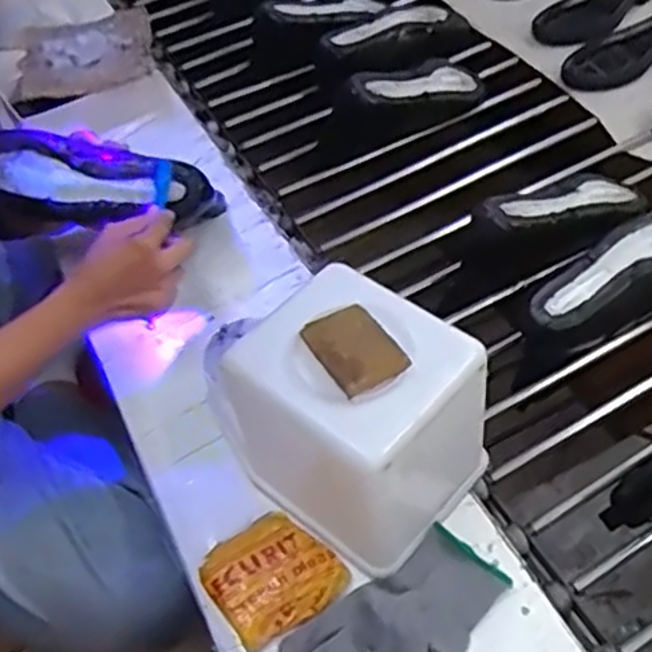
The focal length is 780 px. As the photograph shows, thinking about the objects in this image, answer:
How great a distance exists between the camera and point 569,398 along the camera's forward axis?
728 mm

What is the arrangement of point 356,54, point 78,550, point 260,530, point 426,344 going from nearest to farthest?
1. point 426,344
2. point 260,530
3. point 78,550
4. point 356,54

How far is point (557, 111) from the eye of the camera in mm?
1018

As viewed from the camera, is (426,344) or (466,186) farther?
(466,186)

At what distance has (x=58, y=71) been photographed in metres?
1.07

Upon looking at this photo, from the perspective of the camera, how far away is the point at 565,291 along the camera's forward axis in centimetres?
73.8

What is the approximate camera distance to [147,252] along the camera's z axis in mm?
704

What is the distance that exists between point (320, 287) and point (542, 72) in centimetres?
67.2

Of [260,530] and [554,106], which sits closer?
[260,530]

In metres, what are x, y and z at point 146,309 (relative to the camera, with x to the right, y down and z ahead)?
(-0.167, -0.014, 0.737)

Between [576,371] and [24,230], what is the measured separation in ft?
1.95

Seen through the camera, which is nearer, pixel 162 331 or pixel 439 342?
pixel 439 342

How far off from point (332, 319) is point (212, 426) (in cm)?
21.5

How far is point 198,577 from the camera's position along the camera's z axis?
0.60m

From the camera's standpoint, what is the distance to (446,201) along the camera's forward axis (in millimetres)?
946

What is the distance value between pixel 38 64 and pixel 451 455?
0.80 m

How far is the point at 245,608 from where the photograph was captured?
22.64 inches

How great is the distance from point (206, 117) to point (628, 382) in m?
0.67

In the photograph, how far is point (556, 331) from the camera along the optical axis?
733mm

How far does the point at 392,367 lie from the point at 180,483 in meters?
0.26

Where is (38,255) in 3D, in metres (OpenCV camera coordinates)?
(-0.374, -0.091, 1.037)

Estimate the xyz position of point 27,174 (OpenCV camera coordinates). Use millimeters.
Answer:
(-297, -150, 798)

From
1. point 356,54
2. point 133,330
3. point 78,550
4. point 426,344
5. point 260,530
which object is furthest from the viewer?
point 356,54
